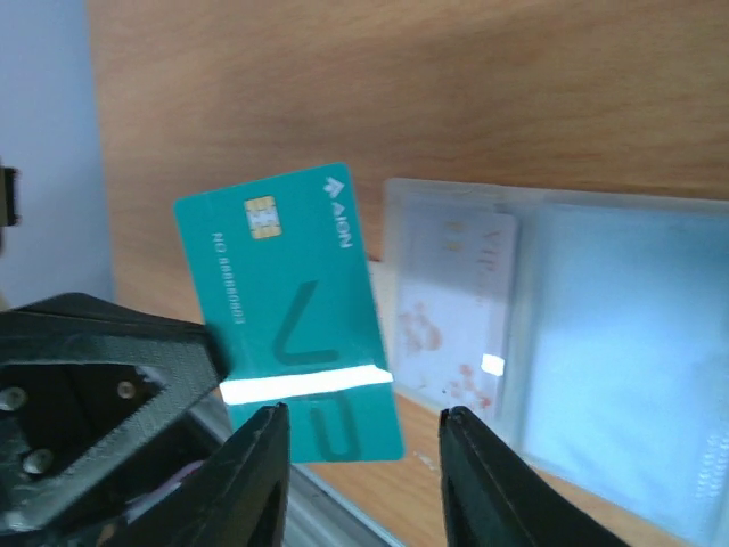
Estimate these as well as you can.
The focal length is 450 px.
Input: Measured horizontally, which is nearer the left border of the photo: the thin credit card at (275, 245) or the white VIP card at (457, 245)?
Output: the thin credit card
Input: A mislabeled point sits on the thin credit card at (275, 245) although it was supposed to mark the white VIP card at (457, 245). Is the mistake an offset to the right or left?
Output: left
